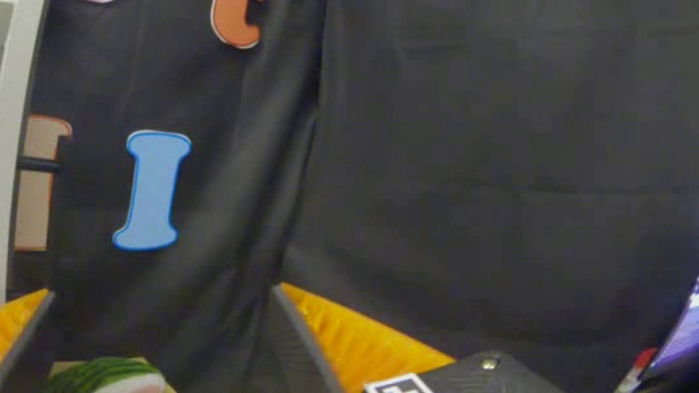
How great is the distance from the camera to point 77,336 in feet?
2.531

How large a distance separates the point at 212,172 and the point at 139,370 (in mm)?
561

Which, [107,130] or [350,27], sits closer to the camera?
[107,130]

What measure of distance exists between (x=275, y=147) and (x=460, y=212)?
47.9 cm

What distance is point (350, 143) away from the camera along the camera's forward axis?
1042mm

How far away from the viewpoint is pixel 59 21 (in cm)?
58.2

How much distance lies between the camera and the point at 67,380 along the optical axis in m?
0.696

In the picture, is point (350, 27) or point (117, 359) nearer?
point (117, 359)

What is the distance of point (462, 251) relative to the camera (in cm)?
88.6

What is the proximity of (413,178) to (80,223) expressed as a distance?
73.2cm

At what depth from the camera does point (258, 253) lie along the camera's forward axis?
106.4 cm

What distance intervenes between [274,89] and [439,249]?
58.4 centimetres

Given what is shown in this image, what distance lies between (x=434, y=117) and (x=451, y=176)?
0.498ft

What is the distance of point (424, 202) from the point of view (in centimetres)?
94.0

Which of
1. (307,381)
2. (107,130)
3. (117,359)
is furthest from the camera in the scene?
(117,359)

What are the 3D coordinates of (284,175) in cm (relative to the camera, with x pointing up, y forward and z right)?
(6.3, 106.2, -16.7)

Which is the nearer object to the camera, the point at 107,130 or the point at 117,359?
the point at 107,130

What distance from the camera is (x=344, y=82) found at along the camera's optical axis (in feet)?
3.473

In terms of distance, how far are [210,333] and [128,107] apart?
0.721 meters

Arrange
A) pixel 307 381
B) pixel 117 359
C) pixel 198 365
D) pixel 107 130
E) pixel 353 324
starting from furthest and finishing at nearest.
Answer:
pixel 198 365 → pixel 117 359 → pixel 107 130 → pixel 353 324 → pixel 307 381

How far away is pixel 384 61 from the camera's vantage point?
100.3 cm

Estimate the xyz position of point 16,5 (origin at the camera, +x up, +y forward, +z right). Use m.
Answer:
(0.112, 0.141, -0.165)

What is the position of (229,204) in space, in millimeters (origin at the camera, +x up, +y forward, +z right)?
(-25, 968, -284)
